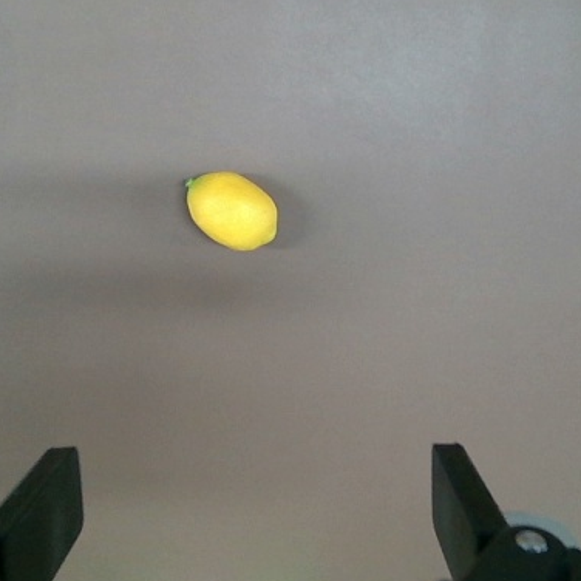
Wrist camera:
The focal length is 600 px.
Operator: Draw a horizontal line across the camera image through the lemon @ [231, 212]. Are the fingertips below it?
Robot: Yes.
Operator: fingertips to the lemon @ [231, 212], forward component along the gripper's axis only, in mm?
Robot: 368mm.
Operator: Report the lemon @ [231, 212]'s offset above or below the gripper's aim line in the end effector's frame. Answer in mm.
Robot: You'd move 38mm up.
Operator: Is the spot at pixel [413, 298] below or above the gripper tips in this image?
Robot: In the image, the spot at pixel [413, 298] is above the gripper tips.
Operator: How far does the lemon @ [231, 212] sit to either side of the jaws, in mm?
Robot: About 44mm to the left.
